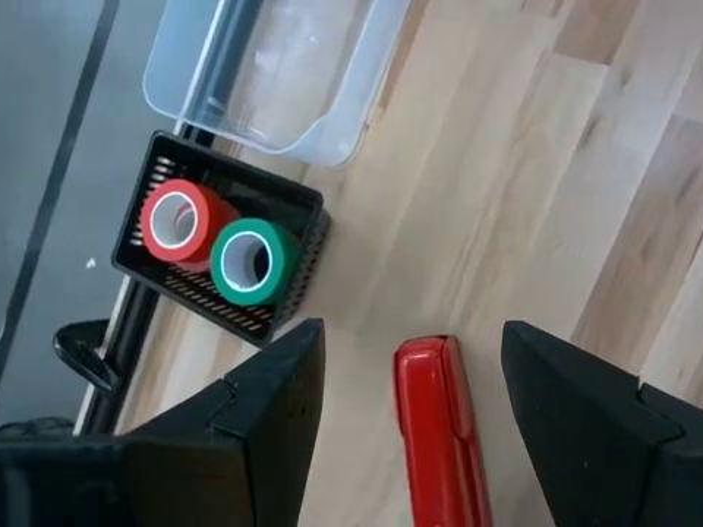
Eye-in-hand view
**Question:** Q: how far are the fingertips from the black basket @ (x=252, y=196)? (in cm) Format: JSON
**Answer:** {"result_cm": 30.4}

